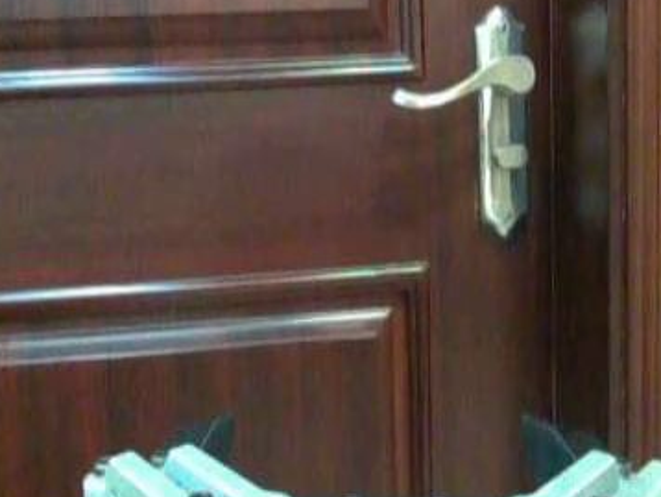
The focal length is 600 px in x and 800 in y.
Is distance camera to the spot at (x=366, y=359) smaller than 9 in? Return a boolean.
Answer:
false
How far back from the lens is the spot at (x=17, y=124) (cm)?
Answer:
Its depth is about 51.0 cm.
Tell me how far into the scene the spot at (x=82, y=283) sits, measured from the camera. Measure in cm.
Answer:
About 52.4 cm from the camera.
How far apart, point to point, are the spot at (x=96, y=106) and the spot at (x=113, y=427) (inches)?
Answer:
8.3 in or so.
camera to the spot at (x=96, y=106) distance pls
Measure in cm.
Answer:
About 51.3 cm.
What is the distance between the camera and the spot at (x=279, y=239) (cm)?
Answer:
Close to 53.1 cm.
